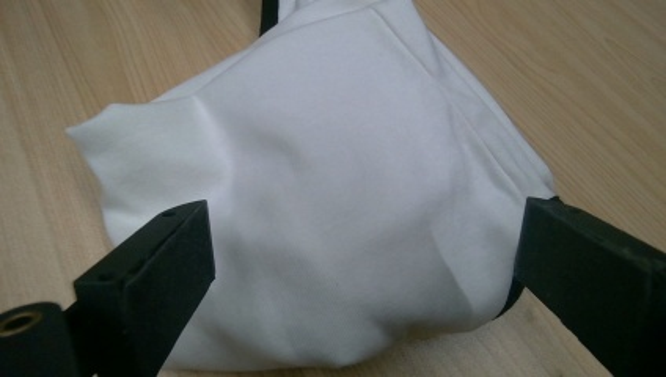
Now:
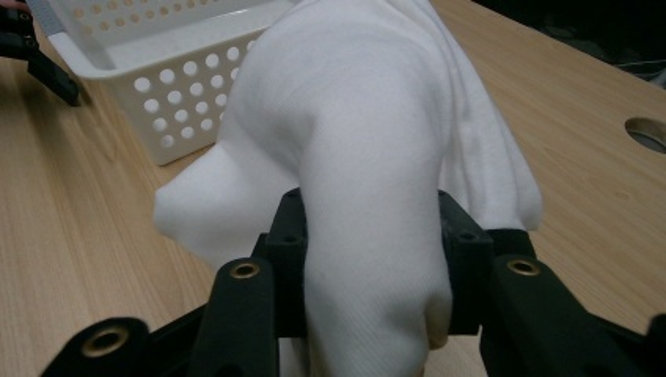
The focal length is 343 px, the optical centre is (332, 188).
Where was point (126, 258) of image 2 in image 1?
[74, 92]
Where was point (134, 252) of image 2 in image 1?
[85, 86]
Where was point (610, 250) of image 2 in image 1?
[663, 159]
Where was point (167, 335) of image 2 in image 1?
on the gripper
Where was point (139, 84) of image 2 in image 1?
out of view
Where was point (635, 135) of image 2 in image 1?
out of view
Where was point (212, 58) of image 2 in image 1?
out of view
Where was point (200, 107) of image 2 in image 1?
out of view
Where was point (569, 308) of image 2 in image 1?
on the gripper
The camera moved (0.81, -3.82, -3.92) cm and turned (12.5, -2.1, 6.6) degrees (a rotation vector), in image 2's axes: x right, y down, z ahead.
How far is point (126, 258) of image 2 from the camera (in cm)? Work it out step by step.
Same point in image 1: (74, 92)
Lens distortion: small
Corrected for the turn = (74, 92) rotated by (-12.5, 2.1, -6.6) degrees = (95, 198)
Shift in y = 198 - 258 = -60 px
Pixels from centre = 198 - 188 = 10 px
Depth = (focal length * move down - pixels from centre * move ahead) / shift = (343 * (-3.82) - 10 * (-3.92)) / (-60) = (-1310.26 - (-39.2)) / (-60) = -1271.06 / (-60) = 21.2 cm
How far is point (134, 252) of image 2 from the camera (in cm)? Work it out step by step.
Same point in image 1: (85, 86)
Lens distortion: small
Corrected for the turn = (85, 86) rotated by (-12.5, 2.1, -6.6) degrees = (105, 191)
Shift in y = 191 - 252 = -61 px
Pixels from centre = 191 - 188 = 3 px
Depth = (focal length * move down - pixels from centre * move ahead) / shift = (343 * (-3.82) - 3 * (-3.92)) / (-61) = (-1310.26 - (-11.76)) / (-61) = -1298.5 / (-61) = 21.3 cm
